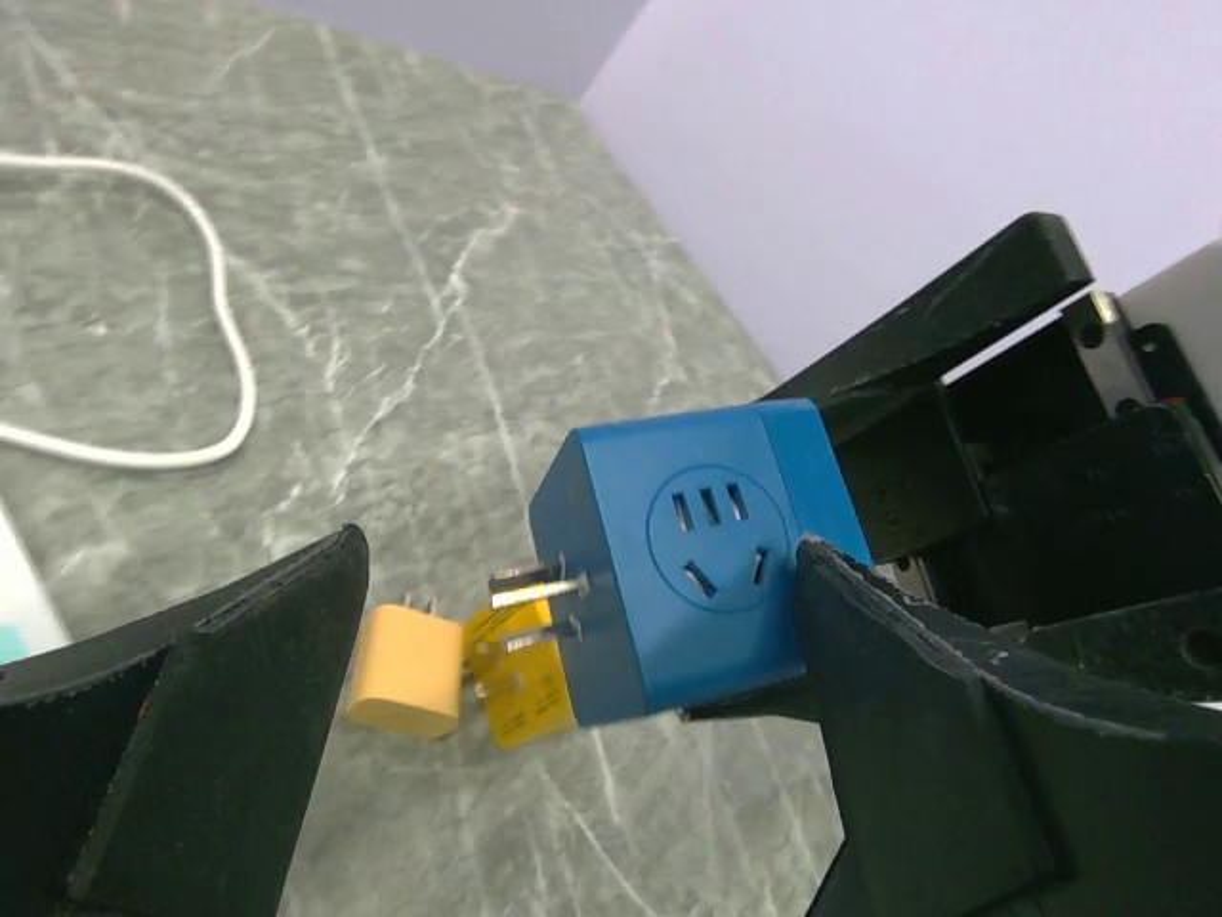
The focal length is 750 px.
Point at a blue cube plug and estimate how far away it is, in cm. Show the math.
Location: (680, 514)
Opposite edges: (671, 417), (735, 693)
Apparent span = √((735 − 671)² + (693 − 417)²) = 283 px
True span ≈ 5.7 cm
Depth = focal length × true span / apparent span = 750 × 5.7 / 283 = 15.1 cm
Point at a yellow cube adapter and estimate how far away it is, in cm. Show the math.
Location: (409, 650)
Opposite edges: (400, 732), (419, 610)
Apparent span = √((419 − 400)² + (732 − 610)²) = 123 px
True span ≈ 4.9 cm
Depth = focal length × true span / apparent span = 750 × 4.9 / 123 = 29.9 cm
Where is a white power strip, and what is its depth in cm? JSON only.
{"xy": [31, 629], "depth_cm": 22.0}
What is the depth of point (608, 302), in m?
0.634
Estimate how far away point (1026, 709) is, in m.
0.068
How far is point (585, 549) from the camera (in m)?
0.156
